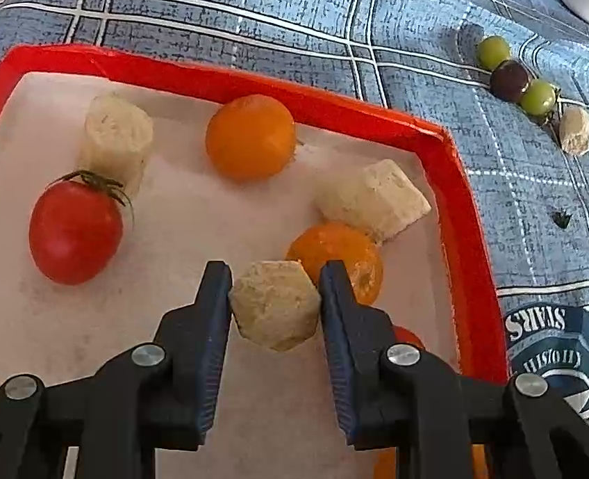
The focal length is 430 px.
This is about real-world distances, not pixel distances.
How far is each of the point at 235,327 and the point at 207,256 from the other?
0.03 m

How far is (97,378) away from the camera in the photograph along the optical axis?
7.3 cm

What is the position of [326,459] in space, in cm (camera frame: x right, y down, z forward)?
(1.2, 7.9, 13.7)

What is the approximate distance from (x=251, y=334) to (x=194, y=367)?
3.3 centimetres

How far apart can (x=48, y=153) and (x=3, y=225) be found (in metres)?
0.03

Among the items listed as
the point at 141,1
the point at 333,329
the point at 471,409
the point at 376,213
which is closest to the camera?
the point at 471,409

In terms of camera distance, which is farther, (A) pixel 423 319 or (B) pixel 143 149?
(A) pixel 423 319

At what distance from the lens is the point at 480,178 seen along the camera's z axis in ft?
0.72

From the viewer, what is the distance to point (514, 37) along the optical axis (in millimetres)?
270

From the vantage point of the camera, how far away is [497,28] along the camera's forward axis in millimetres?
262

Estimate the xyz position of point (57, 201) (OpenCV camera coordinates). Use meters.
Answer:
(-0.073, -0.009, 0.118)

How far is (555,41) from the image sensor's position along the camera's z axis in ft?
0.92

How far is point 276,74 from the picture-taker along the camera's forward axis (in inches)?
8.30

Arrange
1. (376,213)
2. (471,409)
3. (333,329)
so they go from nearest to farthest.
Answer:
(471,409)
(333,329)
(376,213)

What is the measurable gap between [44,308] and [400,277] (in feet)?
0.45

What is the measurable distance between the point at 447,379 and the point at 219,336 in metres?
0.05

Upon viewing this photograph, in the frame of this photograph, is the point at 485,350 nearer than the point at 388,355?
No

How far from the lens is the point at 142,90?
16.1cm

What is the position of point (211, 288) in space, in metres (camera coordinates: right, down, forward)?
(-0.021, 0.013, 0.109)

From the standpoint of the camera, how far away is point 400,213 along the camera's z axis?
0.521 ft

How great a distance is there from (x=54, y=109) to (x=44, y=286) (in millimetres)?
73

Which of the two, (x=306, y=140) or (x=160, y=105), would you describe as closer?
(x=160, y=105)

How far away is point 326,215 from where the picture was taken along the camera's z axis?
6.53 inches
